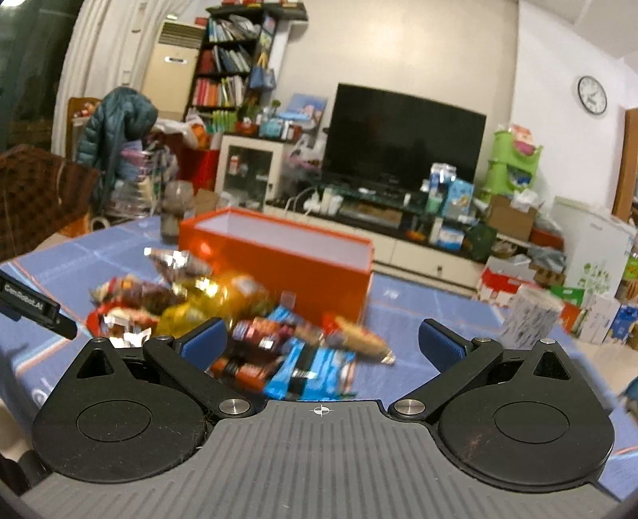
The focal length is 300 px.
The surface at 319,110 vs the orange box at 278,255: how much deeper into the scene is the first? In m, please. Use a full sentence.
The distance from the camera to the surface at 319,110 minus the distance to the orange box at 278,255 comes out to 1.77 metres.
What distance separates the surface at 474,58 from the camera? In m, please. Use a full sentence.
The surface at 474,58 lies at roughly 1.73 metres from the camera.
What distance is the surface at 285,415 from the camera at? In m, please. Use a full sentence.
The camera sees the surface at 285,415 at a depth of 0.06 metres.
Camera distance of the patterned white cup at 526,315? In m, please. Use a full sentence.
In this image, the depth of the patterned white cup at 526,315 is roughly 0.38 metres.
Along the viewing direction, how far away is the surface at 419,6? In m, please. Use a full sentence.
Looking through the camera, the surface at 419,6 is about 1.71 metres away.
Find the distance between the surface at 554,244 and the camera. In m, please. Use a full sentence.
The depth of the surface at 554,244 is 1.43 metres.
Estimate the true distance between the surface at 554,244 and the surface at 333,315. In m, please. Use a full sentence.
The 3D distance between the surface at 554,244 and the surface at 333,315 comes to 1.75 metres.
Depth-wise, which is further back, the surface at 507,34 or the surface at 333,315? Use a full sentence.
Out of the surface at 507,34 and the surface at 333,315, the one further from the camera is the surface at 507,34.
